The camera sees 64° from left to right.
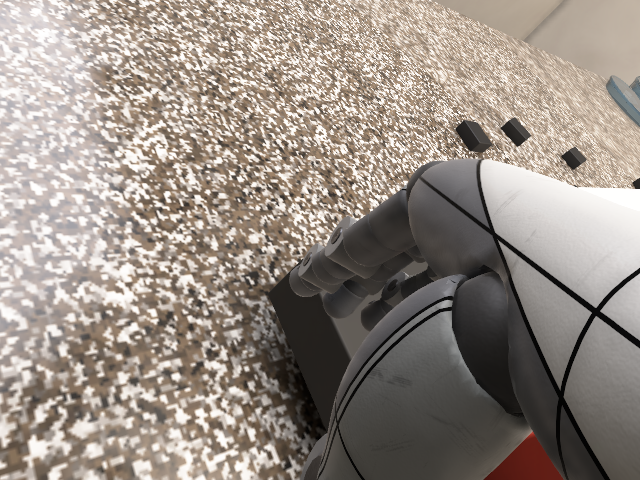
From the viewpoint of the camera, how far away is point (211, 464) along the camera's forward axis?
312 mm

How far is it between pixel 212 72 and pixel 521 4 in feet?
9.122

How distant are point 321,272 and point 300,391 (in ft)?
0.681

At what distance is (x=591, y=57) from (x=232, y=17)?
9.264 ft

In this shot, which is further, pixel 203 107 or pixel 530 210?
pixel 203 107

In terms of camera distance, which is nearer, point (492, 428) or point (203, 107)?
point (492, 428)

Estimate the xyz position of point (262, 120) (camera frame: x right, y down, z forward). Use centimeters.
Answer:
(-6.1, -12.6, 54.3)

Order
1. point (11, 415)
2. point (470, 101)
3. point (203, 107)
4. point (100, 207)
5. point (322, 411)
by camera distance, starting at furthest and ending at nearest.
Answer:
1. point (470, 101)
2. point (203, 107)
3. point (100, 207)
4. point (322, 411)
5. point (11, 415)

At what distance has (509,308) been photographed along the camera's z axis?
0.079m

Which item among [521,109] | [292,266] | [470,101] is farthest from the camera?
[521,109]

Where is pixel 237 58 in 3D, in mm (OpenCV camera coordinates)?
(-93, -205, 584)

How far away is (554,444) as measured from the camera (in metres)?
0.067

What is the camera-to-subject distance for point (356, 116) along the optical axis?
2.184 feet

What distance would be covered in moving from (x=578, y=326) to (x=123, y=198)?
1.214 feet

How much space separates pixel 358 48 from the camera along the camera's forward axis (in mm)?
793

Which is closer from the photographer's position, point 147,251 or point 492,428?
point 492,428

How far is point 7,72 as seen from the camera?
391mm

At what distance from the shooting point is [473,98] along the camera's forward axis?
0.966 metres

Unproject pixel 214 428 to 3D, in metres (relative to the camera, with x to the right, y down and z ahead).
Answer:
(-0.067, 0.119, 0.326)

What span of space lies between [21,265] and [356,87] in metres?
0.514

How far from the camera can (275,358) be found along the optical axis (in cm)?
38.2

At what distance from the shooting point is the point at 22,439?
265mm

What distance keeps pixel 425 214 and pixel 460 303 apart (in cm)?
3.3
